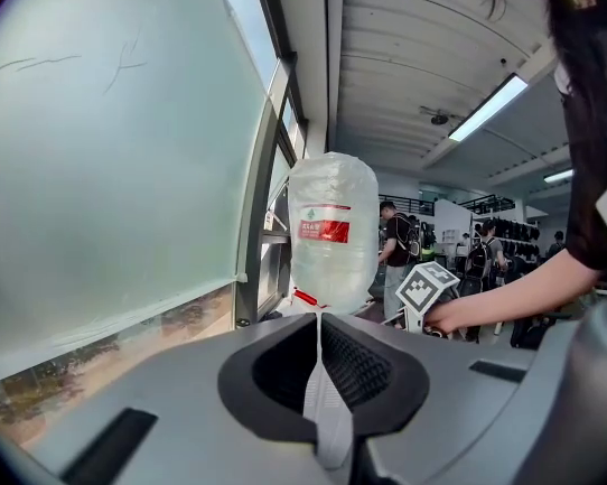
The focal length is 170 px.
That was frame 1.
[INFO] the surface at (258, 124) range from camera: 37.3 inches
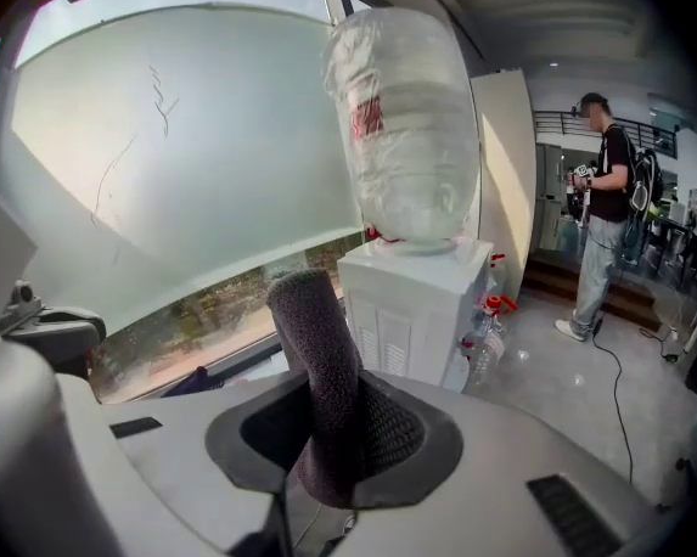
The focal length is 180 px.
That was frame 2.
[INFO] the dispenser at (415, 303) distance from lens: 12.0 inches
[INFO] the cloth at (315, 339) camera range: 3.4 inches
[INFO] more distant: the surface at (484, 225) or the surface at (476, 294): the surface at (484, 225)
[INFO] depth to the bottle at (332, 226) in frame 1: 17.4 inches
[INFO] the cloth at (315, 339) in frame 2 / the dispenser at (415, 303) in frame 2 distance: 10.0 inches
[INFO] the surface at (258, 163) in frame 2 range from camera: 24.1 inches
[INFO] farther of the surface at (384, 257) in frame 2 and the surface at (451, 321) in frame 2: the surface at (384, 257) in frame 2
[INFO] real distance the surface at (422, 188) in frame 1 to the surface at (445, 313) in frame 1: 184.2 inches
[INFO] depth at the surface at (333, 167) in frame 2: 32.2 inches
